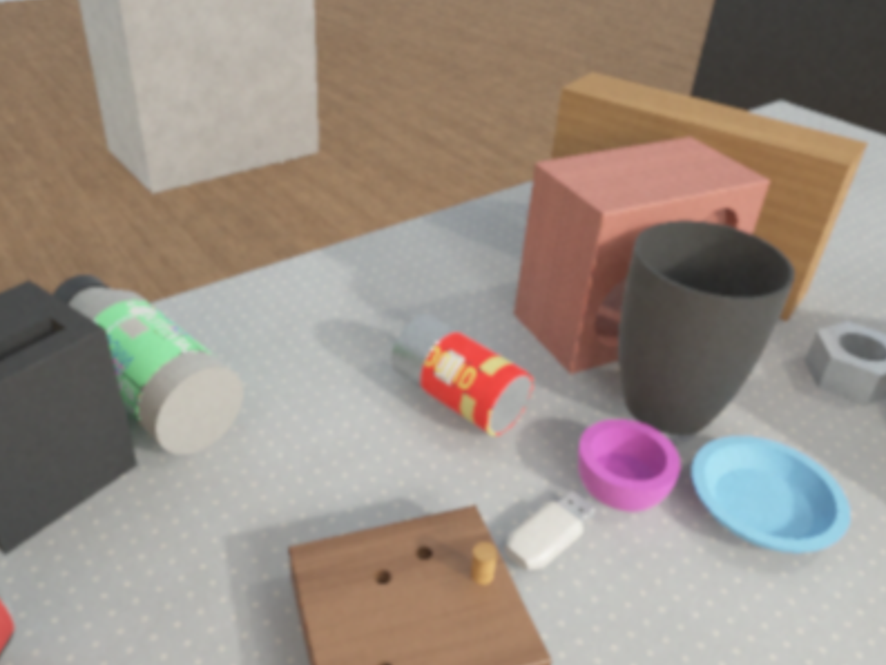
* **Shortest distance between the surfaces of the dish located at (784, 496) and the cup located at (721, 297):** 1 centimetre
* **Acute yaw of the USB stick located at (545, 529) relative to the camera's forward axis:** 43°
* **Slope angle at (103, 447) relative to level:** 90°
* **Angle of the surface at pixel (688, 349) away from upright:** 3°
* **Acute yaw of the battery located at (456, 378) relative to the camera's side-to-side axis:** 42°
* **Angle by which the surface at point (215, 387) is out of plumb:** 0°
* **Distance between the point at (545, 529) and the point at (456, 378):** 8 centimetres
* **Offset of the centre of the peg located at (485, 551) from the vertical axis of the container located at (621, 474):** 9 centimetres
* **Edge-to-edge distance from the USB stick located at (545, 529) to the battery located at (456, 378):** 4 centimetres
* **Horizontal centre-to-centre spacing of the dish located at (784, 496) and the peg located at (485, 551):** 13 centimetres
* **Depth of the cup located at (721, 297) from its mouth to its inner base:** 8 centimetres
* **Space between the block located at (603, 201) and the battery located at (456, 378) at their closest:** 4 centimetres
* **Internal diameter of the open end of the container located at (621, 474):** 3 centimetres
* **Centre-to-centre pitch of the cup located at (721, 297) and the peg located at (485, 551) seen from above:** 15 centimetres
